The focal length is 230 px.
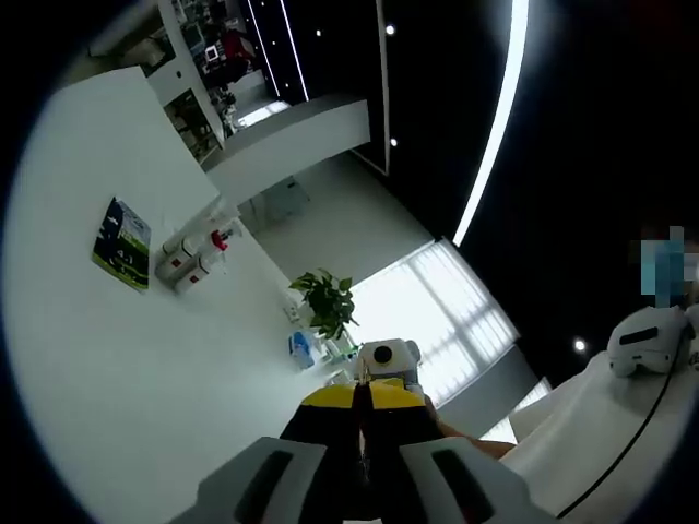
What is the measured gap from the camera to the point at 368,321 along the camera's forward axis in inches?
100.39

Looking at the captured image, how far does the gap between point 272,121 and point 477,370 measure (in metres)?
3.842

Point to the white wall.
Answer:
[97,371]

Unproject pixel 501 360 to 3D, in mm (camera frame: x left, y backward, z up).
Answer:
(-1686, -2228, -991)

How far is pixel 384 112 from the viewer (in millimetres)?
2273

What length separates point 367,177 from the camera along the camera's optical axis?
341.4 cm

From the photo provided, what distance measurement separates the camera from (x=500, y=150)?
4.207ft

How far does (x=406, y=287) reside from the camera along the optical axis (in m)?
2.691

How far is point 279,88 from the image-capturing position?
174.29 inches

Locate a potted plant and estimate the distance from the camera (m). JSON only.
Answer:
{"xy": [326, 305], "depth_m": 1.122}

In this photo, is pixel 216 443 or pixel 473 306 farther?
pixel 473 306

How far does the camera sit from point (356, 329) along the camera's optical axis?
2521 millimetres

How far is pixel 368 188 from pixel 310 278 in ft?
8.270

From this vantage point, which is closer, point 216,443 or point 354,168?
point 216,443

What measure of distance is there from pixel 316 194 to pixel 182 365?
334.1 centimetres

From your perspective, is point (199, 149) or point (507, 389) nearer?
point (507, 389)

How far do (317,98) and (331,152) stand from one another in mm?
861

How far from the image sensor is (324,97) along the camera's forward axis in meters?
2.393

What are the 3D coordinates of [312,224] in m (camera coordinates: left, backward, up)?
(0.634, -3.060, 0.720)
